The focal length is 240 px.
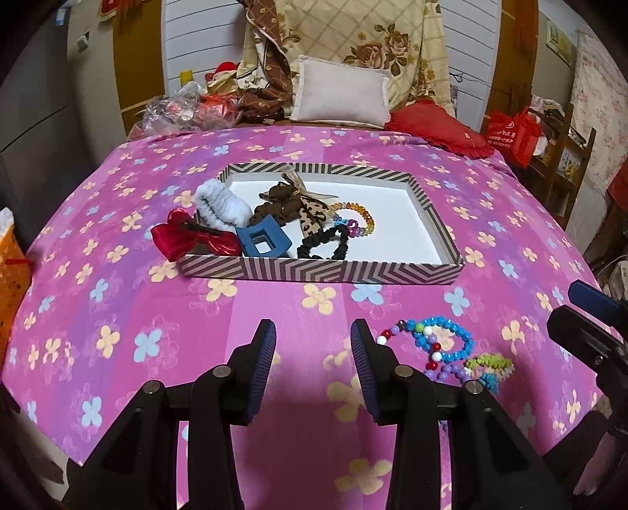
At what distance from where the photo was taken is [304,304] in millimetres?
244

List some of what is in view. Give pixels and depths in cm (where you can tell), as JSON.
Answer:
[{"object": "red cushion", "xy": [440, 130], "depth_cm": 66.7}, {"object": "brown scrunchie", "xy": [281, 196], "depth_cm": 32.9}, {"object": "striped tray", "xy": [314, 271], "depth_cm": 24.5}, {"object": "red bow", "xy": [192, 235], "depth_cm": 24.3}, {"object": "white pillow", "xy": [342, 98], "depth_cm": 79.5}, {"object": "rainbow bracelet", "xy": [359, 220]}]

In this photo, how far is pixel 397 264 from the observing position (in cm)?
23.6

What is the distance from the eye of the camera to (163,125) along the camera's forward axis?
628mm

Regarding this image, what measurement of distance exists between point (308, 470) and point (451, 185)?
0.564 meters

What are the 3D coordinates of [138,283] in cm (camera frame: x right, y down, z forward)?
(-22.2, 2.4, 24.6)

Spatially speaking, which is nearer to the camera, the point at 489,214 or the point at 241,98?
the point at 489,214

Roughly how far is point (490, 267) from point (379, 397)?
332 mm

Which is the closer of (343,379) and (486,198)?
(343,379)

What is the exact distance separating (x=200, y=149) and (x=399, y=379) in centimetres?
67.0

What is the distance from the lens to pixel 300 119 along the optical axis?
825 mm

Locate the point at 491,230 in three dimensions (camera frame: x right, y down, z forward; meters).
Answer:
(0.329, -0.063, 0.359)

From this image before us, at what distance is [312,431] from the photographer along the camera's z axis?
15.9 cm

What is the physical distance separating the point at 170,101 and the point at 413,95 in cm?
107.2

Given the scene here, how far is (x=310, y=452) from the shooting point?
0.147m

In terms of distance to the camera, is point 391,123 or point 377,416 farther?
point 391,123

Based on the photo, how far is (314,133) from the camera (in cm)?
60.4

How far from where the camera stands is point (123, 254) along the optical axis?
0.277 metres
